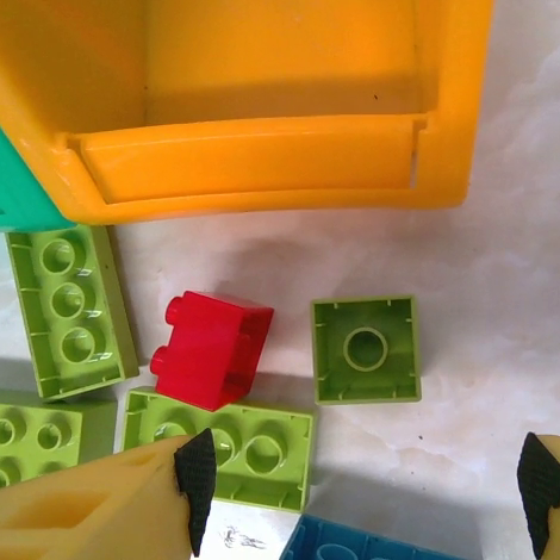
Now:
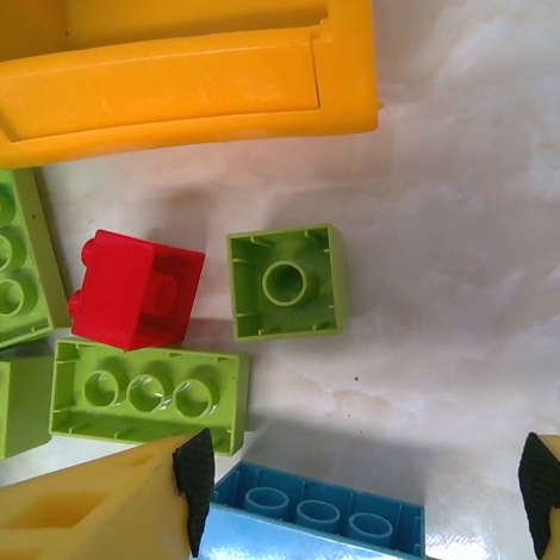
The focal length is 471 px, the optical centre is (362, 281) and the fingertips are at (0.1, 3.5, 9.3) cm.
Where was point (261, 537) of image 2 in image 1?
out of view
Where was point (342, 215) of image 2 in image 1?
[412, 278]
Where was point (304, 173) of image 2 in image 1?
[377, 237]
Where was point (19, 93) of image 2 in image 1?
[122, 161]
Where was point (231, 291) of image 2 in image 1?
[313, 355]
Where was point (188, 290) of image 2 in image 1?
[257, 345]
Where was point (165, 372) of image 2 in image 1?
[232, 425]
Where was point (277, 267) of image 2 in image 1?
[358, 333]
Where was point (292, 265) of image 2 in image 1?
[373, 331]
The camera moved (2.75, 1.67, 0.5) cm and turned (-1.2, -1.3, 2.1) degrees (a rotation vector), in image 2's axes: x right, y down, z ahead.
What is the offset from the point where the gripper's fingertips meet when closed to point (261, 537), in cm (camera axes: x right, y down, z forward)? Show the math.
Match in image 1: out of view, so can't triangulate
Depth ~ 12.4 cm
Right of the camera = (x - centre x) * depth / focal length = (261 - 362) * 12.4 / 471 = -2.7 cm
Down from the camera = (y - centre y) * depth / focal length = (537 - 281) * 12.4 / 471 = 6.7 cm
Offset = (right, down, depth) - fingertips = (-2.7, 6.7, 12.4) - (0.1, 3.5, 9.3) = (-2.8, 3.2, 3.1) cm
Between the fingers? no
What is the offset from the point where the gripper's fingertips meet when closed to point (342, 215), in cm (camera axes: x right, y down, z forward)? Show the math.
Match in image 1: (412, 278)
Lens distortion: small
With the camera's turn undone = (412, 278) rotated by (1.2, 1.3, -2.1) degrees = (423, 266)
Parallax in x = 423 - 342 = 81 px
Pixels from centre = 423 - 362 = 61 px
Depth = (focal length * move right - pixels from centre * move ahead) / parallax = (471 * 2.75 - 61 * 0.5) / 81 = (1295.25 - 30.5) / 81 = 1264.75 / 81 = 15.6 cm
Right of the camera = (x - centre x) * depth / focal length = (342 - 362) * 15.6 / 471 = -0.7 cm
Down from the camera = (y - centre y) * depth / focal length = (215 - 281) * 15.6 / 471 = -2.2 cm
Offset = (right, down, depth) - fingertips = (-0.7, -2.2, 15.6) - (0.1, 3.5, 9.3) = (-0.8, -5.7, 6.3) cm
Between the fingers? no
